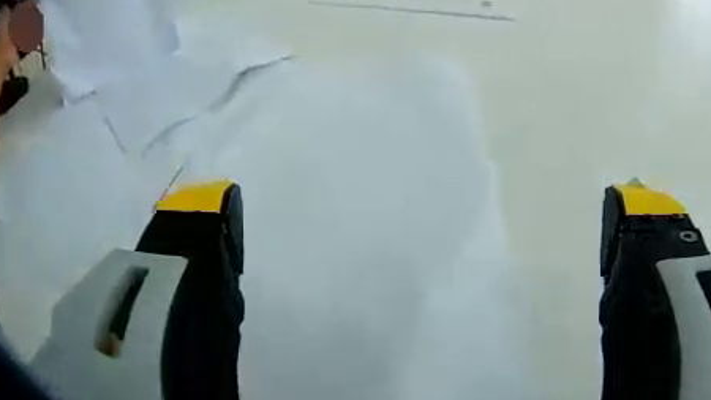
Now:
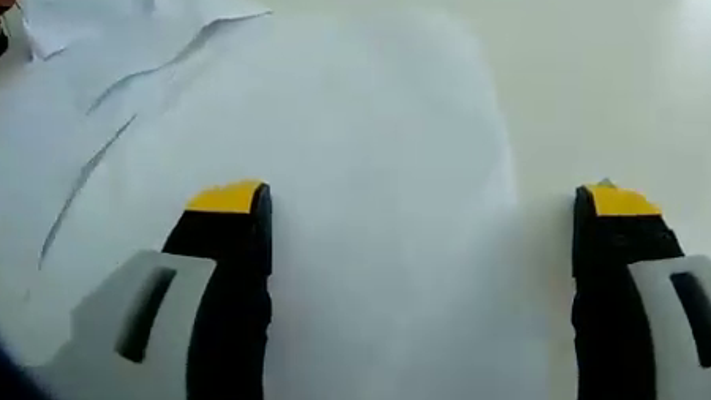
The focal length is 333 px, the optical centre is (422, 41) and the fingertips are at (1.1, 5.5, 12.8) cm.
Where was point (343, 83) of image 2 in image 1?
[369, 123]
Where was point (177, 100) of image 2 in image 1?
[221, 148]
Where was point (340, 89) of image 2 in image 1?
[367, 129]
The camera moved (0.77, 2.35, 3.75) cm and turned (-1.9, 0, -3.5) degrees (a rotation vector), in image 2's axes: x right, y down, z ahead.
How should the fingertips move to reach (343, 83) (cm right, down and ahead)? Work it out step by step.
In image 1: (369, 123)
Lens distortion: too large to triangulate
Depth ≈ 18.6 cm
Right of the camera = (x - centre x) × depth / focal length = (343 - 422) × 18.6 / 333 = -4.4 cm
Down from the camera = (y - centre y) × depth / focal length = (83 - 41) × 18.6 / 333 = 2.3 cm
From the fingertips = (right, down, depth) - fingertips = (-4.4, 2.3, 18.6) - (1.1, 5.5, 12.8) = (-5.5, -3.2, 5.8) cm
Between the fingers? no
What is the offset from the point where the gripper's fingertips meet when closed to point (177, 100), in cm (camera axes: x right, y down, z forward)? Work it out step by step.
In image 1: (221, 148)
Lens distortion: too large to triangulate
Depth ≈ 16.3 cm
Right of the camera ≈ -15.1 cm
Down from the camera ≈ 3.7 cm
From the fingertips = (right, down, depth) - fingertips = (-15.1, 3.7, 16.3) - (1.1, 5.5, 12.8) = (-16.2, -1.8, 3.5) cm
Between the fingers? no
